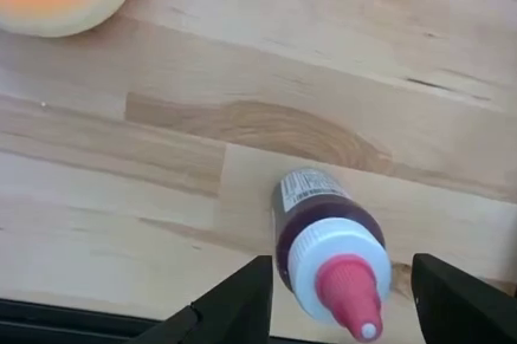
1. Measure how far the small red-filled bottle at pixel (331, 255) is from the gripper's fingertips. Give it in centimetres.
1.0 centimetres
